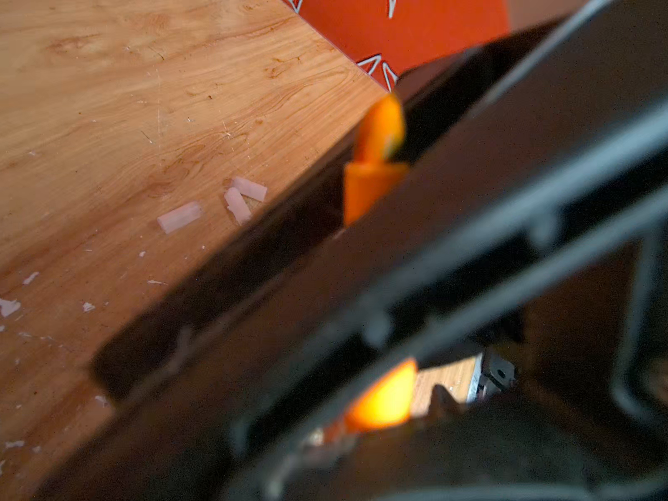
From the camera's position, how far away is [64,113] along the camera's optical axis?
0.877ft

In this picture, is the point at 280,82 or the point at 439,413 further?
the point at 280,82

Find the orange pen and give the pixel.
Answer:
(376,191)

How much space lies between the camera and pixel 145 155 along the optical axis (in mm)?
280

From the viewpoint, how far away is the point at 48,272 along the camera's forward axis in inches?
8.30

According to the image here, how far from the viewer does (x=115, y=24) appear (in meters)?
0.338

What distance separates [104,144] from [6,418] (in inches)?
8.40

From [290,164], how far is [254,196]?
0.069 metres

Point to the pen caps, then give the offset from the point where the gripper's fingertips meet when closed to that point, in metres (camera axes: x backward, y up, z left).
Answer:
(180, 218), offset (-0.157, 0.075, 0.138)

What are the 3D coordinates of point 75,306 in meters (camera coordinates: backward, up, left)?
(-0.209, -0.038, 0.189)

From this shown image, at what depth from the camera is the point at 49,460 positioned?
17.4 cm

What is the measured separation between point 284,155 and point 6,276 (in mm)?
258

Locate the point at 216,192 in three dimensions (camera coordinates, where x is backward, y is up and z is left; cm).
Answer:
(-29.1, 5.7, 12.1)

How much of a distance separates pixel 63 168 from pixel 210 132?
0.442ft

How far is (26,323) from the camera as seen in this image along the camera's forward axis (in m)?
0.195

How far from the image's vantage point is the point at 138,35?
34.3 cm

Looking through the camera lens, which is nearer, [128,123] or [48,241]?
[48,241]

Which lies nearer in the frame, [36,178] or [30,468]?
[30,468]

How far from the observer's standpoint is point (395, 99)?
0.181 feet
